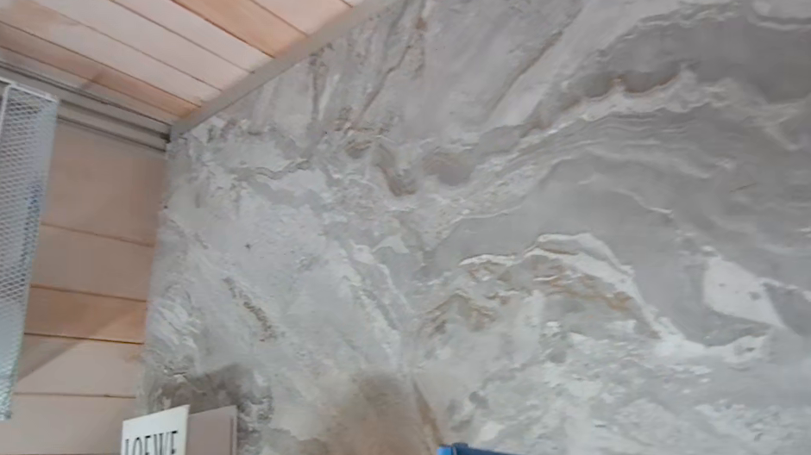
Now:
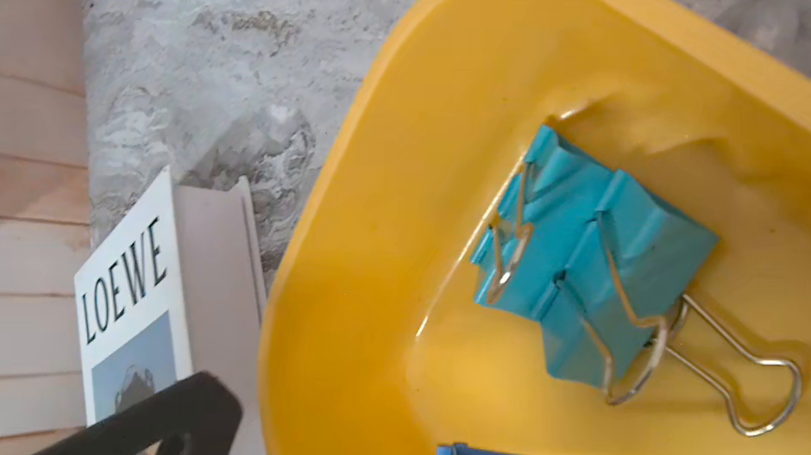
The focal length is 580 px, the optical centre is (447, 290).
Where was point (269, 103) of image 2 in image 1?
[255, 369]
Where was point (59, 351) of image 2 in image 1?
[102, 438]
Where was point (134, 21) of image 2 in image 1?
[190, 244]
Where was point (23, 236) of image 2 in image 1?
[93, 352]
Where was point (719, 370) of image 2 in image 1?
out of view
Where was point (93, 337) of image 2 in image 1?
out of view
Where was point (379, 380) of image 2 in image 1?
out of view
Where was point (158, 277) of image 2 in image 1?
out of view
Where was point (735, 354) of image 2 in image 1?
out of view
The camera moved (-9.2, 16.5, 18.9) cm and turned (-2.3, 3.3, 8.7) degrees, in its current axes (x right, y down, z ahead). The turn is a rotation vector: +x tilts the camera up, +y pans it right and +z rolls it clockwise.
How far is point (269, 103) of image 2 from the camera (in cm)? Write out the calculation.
In image 1: (255, 369)
Lens distortion: small, but non-square pixels can throw off triangulation
Estimated depth ≈ 31.3 cm
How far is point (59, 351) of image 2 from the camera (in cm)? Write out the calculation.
In image 1: (102, 438)
Lens distortion: small, but non-square pixels can throw off triangulation
Estimated depth ≈ 55.1 cm
